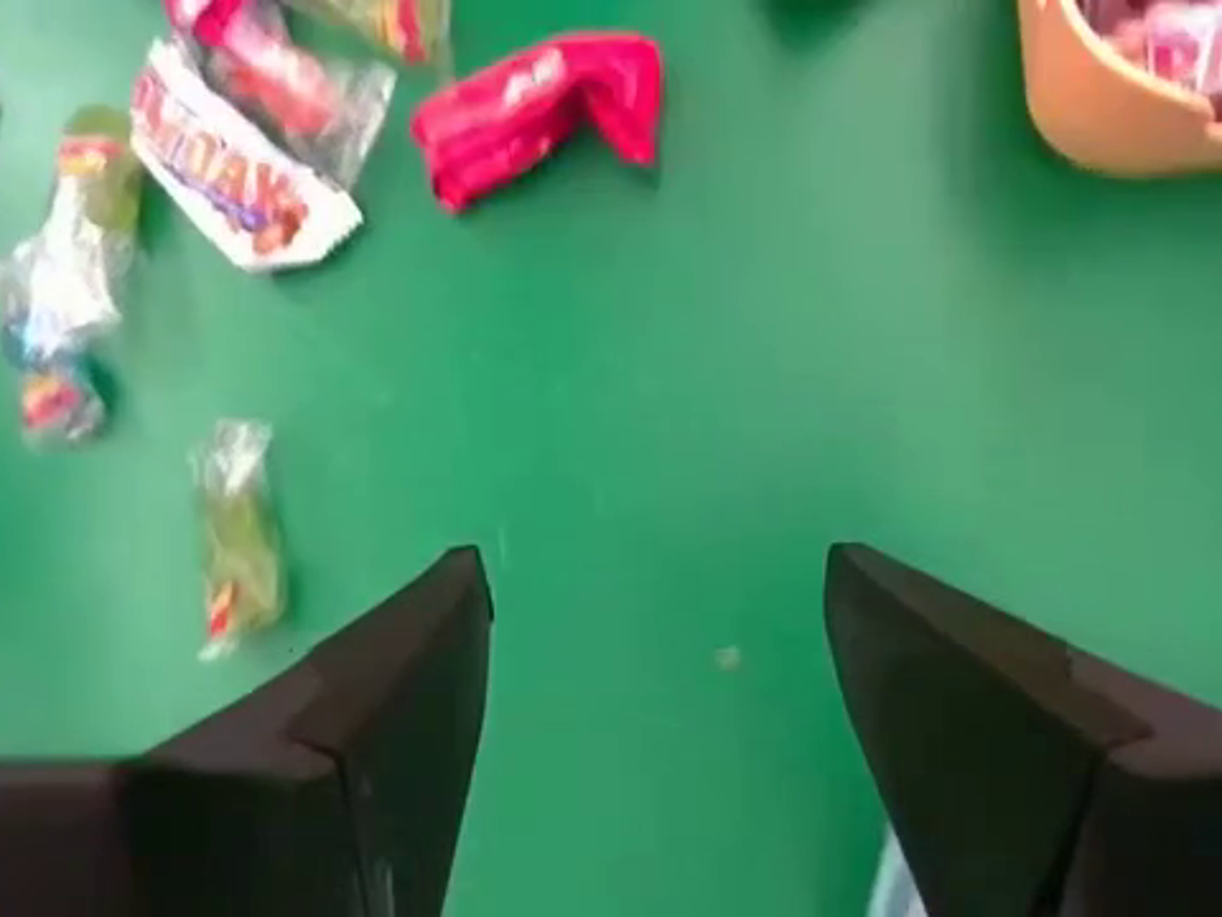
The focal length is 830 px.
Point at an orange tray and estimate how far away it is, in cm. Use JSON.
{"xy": [1190, 103], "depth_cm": 15.2}
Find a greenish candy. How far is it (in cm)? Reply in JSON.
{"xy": [235, 536], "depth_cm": 25.6}
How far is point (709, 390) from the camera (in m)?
0.229
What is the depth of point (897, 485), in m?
0.214
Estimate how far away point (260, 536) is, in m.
0.256
